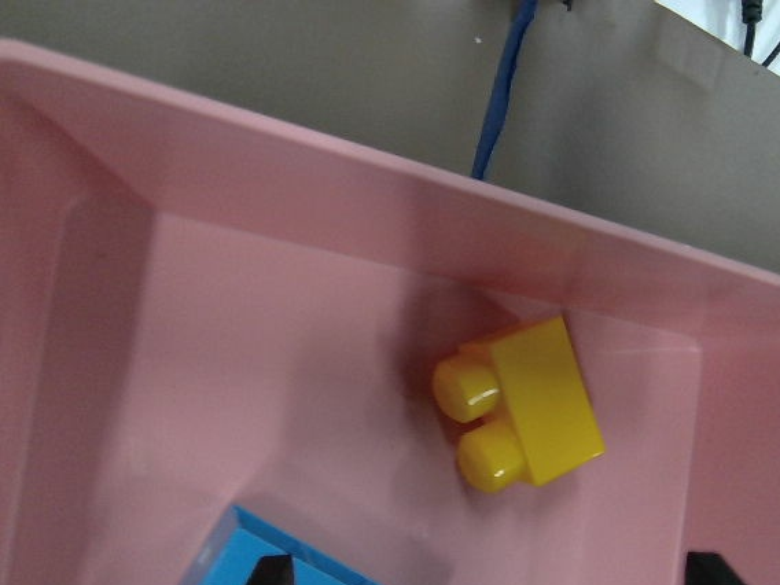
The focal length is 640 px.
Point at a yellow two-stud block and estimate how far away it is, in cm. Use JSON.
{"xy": [514, 378], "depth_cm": 27.2}
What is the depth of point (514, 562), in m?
0.300
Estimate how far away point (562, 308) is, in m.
0.313
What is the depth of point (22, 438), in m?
0.224
